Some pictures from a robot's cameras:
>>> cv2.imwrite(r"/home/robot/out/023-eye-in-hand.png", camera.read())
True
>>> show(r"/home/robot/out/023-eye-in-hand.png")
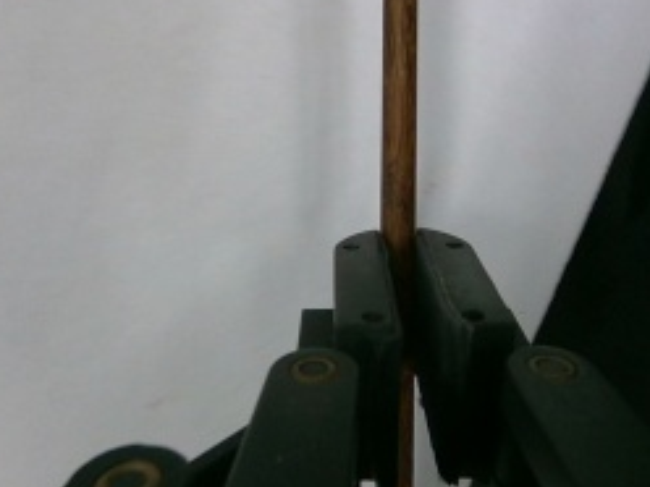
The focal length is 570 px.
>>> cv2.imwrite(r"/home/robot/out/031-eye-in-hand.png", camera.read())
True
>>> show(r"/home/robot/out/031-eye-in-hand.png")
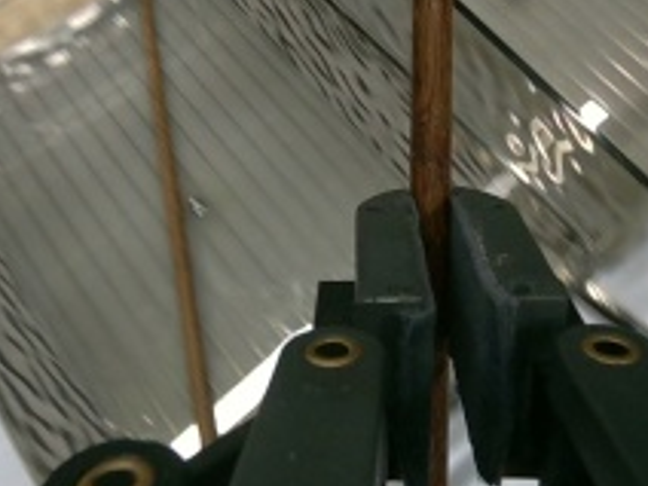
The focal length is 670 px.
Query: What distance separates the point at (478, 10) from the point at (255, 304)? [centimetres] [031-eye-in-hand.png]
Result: Looks like 17.5 centimeters.
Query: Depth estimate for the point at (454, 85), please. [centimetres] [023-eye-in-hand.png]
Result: Depth: 12.6 centimeters.
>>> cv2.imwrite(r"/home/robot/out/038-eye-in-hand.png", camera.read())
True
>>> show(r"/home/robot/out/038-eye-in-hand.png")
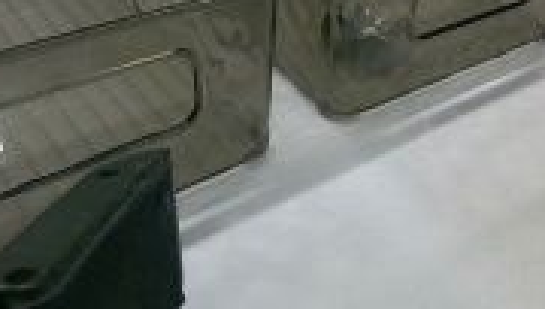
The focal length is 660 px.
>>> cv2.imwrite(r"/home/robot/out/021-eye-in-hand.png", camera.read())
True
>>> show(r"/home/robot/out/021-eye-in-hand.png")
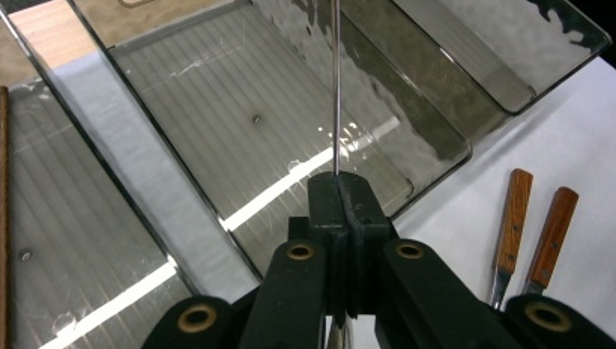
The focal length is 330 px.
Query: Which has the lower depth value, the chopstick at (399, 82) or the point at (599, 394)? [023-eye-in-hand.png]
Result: The closer one is the point at (599, 394).
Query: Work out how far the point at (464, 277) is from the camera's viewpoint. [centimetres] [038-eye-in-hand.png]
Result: The camera is 22.1 centimeters from the point at (464, 277).
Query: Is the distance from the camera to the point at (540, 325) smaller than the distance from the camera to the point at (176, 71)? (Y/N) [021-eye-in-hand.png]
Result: Y
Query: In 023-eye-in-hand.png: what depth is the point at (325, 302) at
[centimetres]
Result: About 13.4 centimeters.
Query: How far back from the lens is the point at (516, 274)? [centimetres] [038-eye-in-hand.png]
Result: It's 22.2 centimeters away.
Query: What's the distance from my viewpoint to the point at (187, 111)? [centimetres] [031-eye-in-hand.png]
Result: Roughly 30.3 centimeters.
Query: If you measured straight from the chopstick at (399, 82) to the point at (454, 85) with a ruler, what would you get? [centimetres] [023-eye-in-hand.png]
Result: Roughly 3.5 centimeters.
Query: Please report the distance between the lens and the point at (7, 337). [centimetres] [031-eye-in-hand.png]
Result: It's roughly 22.4 centimeters from the lens.
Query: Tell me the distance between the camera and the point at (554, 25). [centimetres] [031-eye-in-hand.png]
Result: Its depth is about 30.2 centimeters.
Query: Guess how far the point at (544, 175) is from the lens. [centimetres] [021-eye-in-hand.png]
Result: 30.3 centimeters from the camera.
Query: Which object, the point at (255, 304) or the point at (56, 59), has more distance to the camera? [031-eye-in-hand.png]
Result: It's the point at (56, 59).
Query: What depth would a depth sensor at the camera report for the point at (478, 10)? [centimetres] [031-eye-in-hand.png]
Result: I'd estimate 31.0 centimeters.
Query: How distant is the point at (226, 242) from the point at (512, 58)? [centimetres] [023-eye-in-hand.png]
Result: Roughly 7.7 centimeters in a straight line.
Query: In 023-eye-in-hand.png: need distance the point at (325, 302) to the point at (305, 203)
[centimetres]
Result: Roughly 2.4 centimeters in a straight line.
